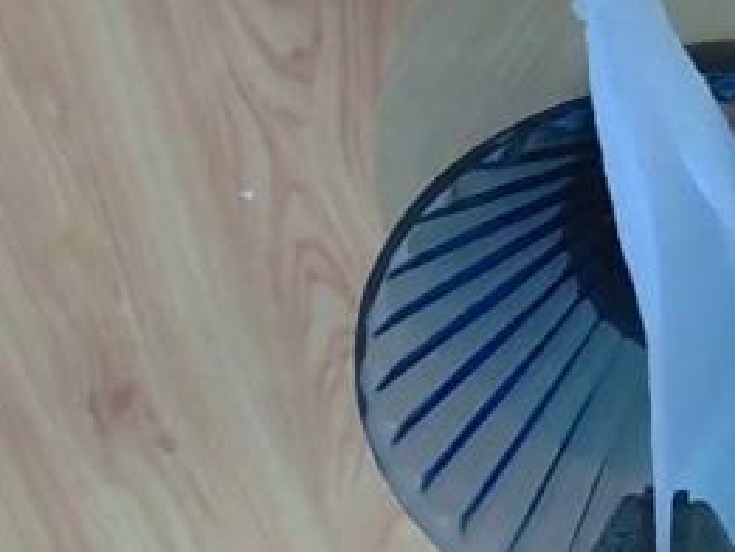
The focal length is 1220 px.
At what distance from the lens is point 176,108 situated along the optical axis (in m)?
0.344

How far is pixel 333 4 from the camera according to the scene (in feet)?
1.027

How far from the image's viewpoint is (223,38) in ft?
1.076

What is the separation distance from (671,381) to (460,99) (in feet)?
0.253

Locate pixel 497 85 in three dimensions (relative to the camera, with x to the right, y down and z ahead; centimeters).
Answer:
(2.1, -2.9, 19.2)

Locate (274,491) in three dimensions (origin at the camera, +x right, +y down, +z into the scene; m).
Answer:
(-0.028, 0.071, 0.412)

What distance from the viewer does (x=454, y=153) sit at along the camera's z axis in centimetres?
20.1

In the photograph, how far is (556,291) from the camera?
18.9cm

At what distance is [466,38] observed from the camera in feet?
0.623

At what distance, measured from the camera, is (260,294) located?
36.9 cm

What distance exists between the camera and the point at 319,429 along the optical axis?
0.392m

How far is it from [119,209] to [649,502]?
0.258 m

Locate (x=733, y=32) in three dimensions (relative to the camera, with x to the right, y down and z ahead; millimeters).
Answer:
(53, -36, 174)

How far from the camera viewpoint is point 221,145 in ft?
1.133
